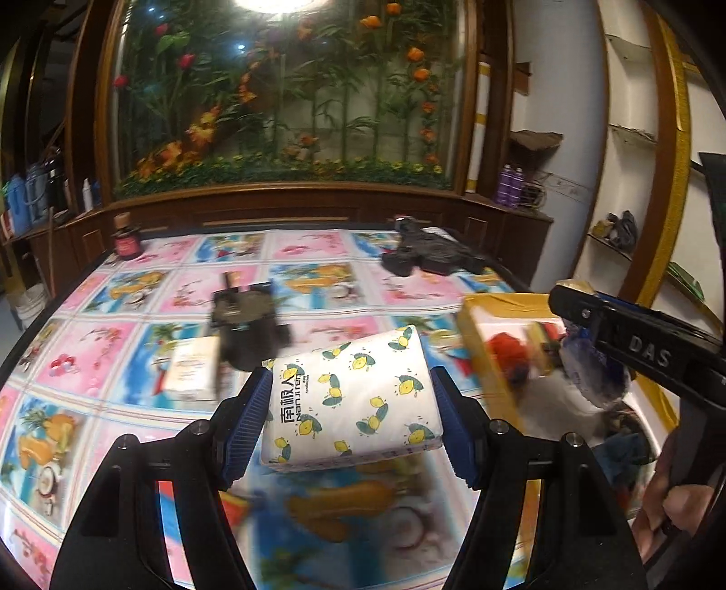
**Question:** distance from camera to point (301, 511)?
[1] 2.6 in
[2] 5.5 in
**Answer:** 2

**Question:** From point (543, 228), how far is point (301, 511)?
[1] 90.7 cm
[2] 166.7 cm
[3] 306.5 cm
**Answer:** 2

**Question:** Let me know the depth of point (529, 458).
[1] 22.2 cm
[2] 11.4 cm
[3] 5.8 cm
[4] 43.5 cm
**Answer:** 3

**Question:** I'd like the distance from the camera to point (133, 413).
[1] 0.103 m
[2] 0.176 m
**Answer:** 2

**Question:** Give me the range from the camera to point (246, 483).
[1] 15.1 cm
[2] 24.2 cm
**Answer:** 1

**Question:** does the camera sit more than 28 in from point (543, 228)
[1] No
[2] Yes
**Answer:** 2

